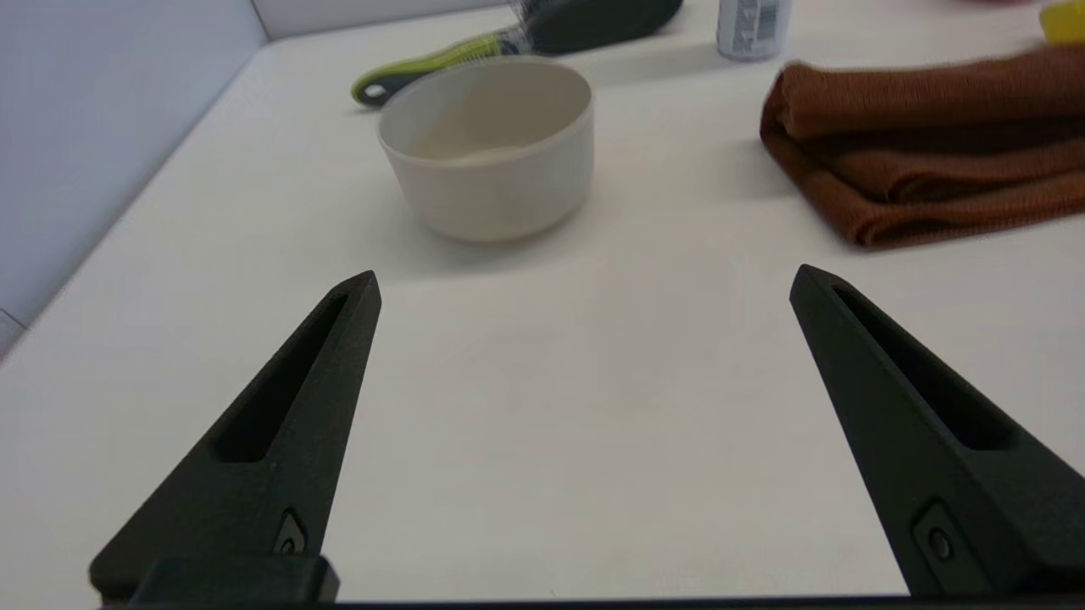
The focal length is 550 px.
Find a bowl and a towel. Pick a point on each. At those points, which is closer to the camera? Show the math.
Bowl: at (486, 143), depth: about 34.6 cm
Towel: at (925, 143), depth: about 27.1 cm
Compare the depths: 27.1 < 34.6
Closer: towel
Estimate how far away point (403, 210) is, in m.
0.327
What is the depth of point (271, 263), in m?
0.307
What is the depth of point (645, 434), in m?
0.204
